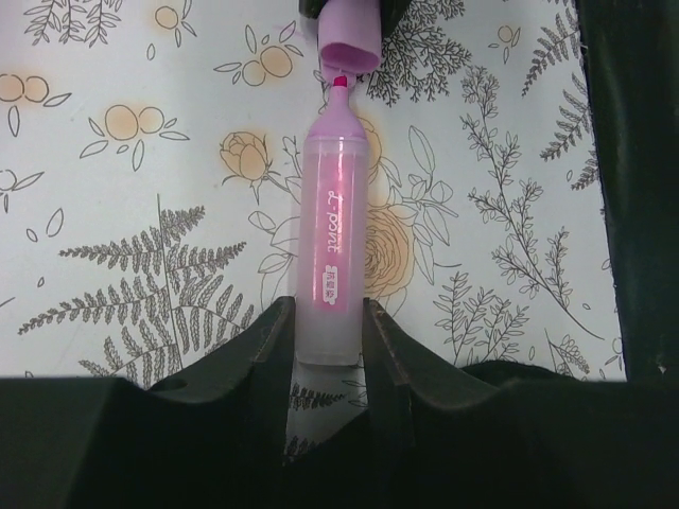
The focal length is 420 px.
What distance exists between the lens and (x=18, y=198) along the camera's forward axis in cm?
13.7

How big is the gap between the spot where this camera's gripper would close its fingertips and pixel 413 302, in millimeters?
36

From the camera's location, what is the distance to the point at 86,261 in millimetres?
140

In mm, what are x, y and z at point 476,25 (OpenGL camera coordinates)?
(63, 100, -177)

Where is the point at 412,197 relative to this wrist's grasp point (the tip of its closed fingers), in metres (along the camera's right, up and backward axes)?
(0.034, 0.042, -0.017)

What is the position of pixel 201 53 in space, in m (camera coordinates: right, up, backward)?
(-0.048, 0.076, -0.152)

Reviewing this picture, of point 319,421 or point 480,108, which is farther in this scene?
point 480,108

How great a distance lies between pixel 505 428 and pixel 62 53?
0.575ft

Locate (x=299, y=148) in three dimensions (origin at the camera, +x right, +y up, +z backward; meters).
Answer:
(-0.012, 0.042, -0.158)

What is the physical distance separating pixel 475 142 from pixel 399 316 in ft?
0.261

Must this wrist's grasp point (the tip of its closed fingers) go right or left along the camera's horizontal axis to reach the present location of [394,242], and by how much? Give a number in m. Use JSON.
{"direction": "right", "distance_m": 0.026}

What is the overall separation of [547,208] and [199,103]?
14.8 cm

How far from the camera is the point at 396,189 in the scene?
0.165m

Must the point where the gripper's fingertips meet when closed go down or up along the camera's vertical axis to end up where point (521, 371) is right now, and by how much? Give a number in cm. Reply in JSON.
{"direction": "down", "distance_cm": 2.7}

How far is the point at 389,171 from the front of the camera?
165 millimetres

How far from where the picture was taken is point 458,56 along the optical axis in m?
0.174

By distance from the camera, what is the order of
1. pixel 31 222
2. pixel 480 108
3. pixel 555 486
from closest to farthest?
pixel 555 486, pixel 31 222, pixel 480 108

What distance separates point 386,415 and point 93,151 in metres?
0.131

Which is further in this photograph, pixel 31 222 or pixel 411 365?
pixel 31 222

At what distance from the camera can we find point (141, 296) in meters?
0.143

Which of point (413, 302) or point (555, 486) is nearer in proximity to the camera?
point (555, 486)

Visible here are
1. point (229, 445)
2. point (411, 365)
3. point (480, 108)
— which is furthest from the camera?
point (480, 108)

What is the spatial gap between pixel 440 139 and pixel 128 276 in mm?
130

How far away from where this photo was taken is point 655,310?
7.37 inches

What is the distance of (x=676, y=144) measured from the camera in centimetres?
19.6

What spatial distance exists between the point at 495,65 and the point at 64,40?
16.8 centimetres

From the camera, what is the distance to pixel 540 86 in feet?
0.597
